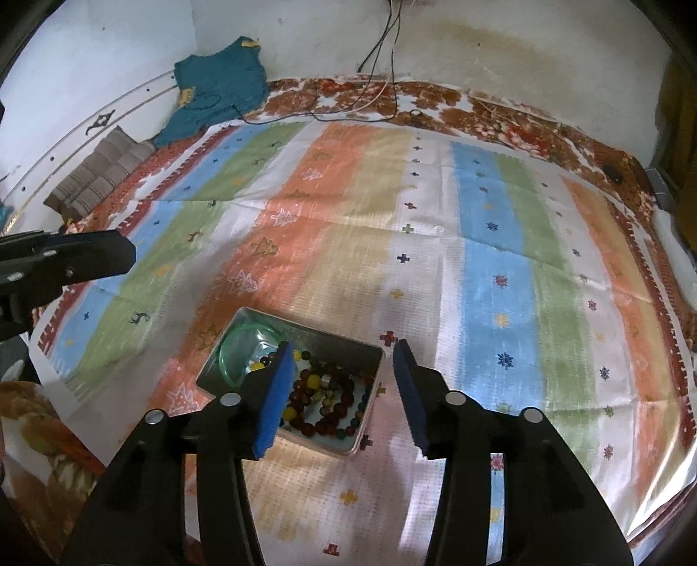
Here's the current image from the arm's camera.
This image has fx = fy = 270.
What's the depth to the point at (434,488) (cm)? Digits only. 18.0
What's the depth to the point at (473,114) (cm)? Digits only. 66.3
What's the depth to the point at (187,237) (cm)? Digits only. 38.3
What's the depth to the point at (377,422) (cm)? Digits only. 22.7
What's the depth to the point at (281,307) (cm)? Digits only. 31.2
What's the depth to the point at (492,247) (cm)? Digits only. 35.7
